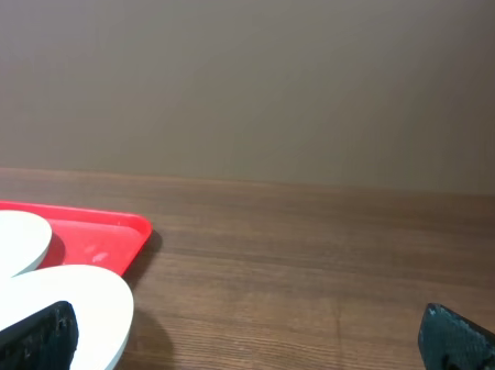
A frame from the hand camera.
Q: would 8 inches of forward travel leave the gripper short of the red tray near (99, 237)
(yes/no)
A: yes
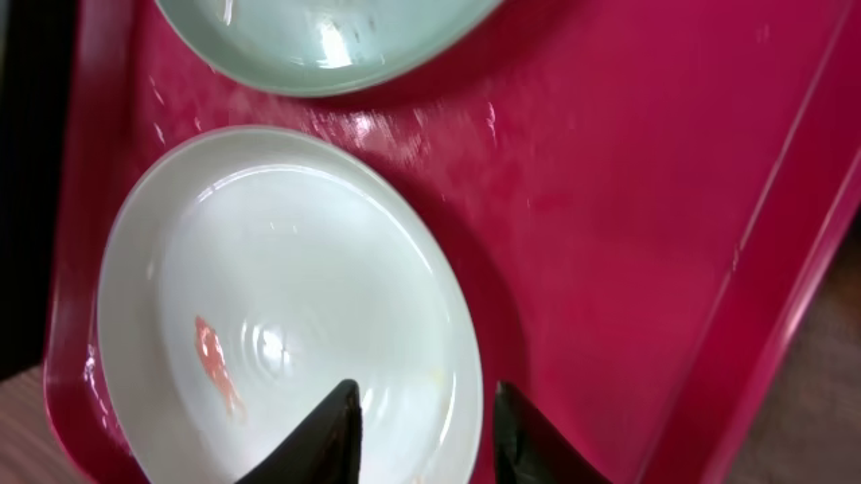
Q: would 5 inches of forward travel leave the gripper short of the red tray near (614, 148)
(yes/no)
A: no
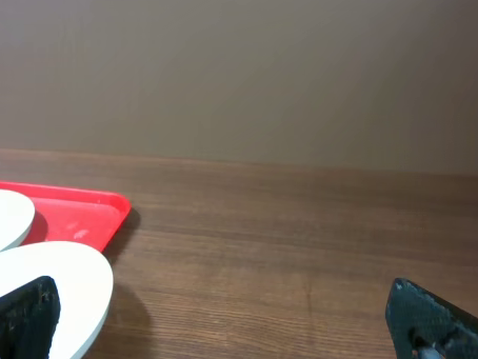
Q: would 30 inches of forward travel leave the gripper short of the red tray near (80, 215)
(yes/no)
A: no
